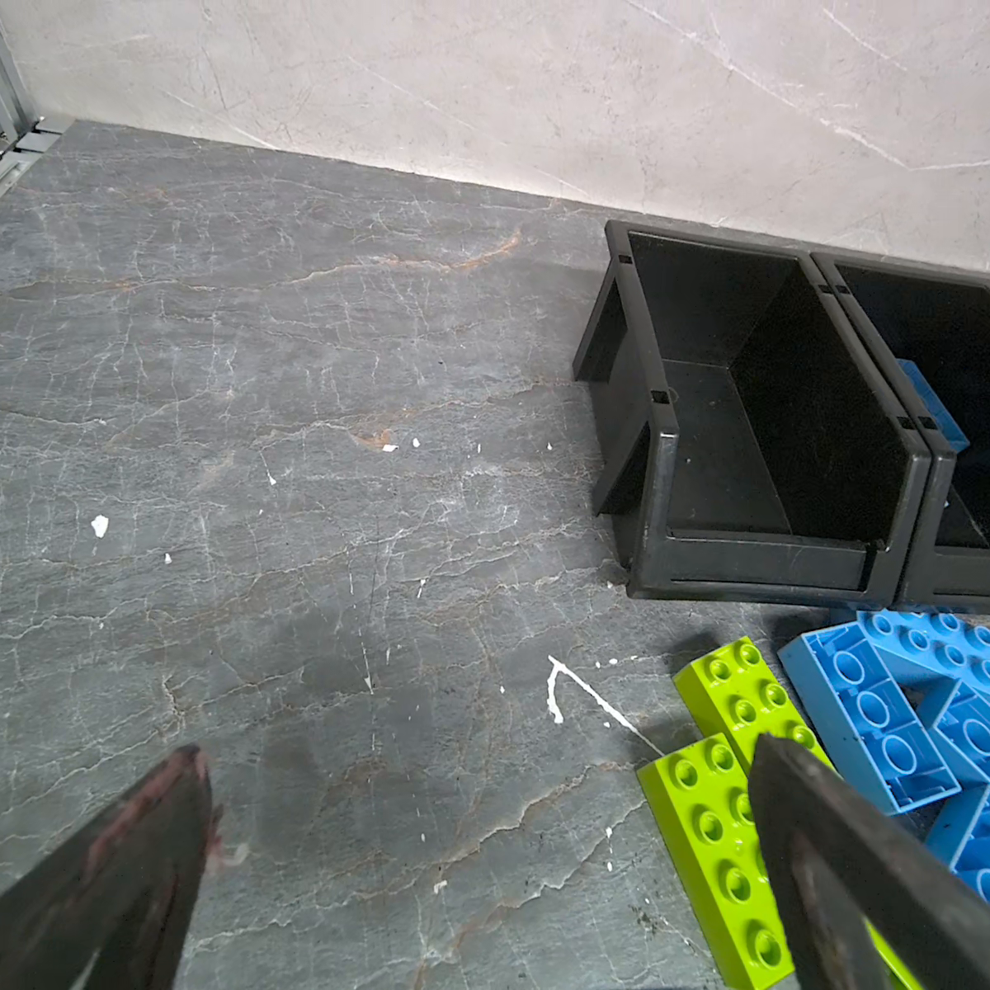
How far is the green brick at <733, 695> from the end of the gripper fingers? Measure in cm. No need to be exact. 16 cm, roughly.
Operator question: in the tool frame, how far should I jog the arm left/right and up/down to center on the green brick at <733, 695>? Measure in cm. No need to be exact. Shift 10 cm right and 9 cm down.
